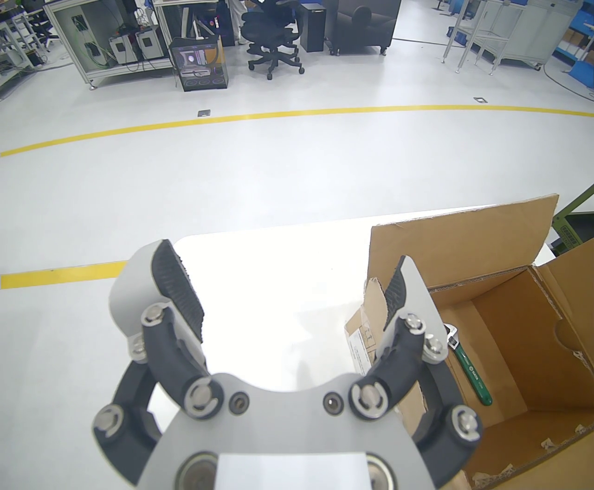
(1) how far between the black cabinet at (314, 29) and the small dark floor plate at (203, 112)
In m, please. Return JSON.
Solution: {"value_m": 2.06}
(2) how far between the aluminium-framed bench at (92, 42) and the black office chair at (273, 42)
In m, please. Return JSON.
Solution: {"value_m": 2.00}
(3) how far between pixel (207, 48) and pixel (507, 140)
In m, please. Return JSON.
Solution: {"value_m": 2.98}
(4) how far between pixel (110, 169) and pixel (48, 281)
In m, please. Return JSON.
Solution: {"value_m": 0.94}
(5) how far between pixel (122, 93) and pixel (158, 141)
In m, please. Return JSON.
Solution: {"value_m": 1.24}
(6) is the black cabinet at (314, 29) closer than 1.2 m to the camera
Return JSON.
Solution: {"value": false}
(7) How far back from the lens is the black office chair at (273, 42), in m? Return JSON.
Solution: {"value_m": 2.30}
(8) Give me the depth of the aluminium-framed bench at (92, 42). In m, please. Return JSON.
Solution: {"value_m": 2.14}
